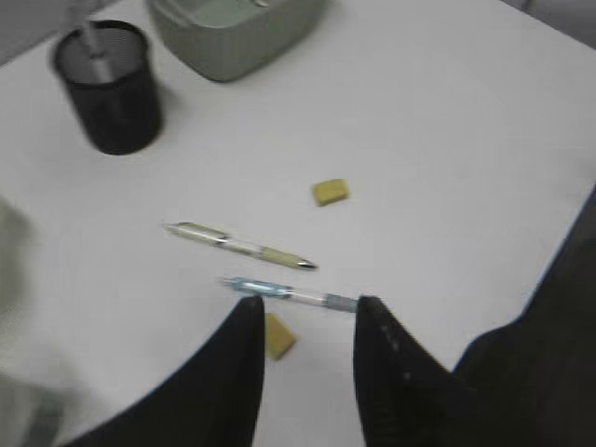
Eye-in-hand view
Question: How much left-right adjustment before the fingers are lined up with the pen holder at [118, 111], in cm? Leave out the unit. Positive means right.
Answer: -16.6

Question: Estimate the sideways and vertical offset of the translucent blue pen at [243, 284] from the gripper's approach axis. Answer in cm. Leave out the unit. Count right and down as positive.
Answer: (-5.2, +13.5)

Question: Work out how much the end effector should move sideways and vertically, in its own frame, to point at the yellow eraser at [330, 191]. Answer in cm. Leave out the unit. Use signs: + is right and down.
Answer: (+2.7, +7.2)

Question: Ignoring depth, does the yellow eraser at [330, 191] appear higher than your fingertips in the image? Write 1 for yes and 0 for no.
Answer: 1

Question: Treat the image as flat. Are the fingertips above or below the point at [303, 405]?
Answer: above

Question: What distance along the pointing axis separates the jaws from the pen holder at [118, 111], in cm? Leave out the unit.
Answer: 31.8

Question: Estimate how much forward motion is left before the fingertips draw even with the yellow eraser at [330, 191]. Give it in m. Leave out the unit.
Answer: 0.316

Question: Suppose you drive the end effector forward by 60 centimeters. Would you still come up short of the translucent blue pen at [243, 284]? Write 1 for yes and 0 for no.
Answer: 0

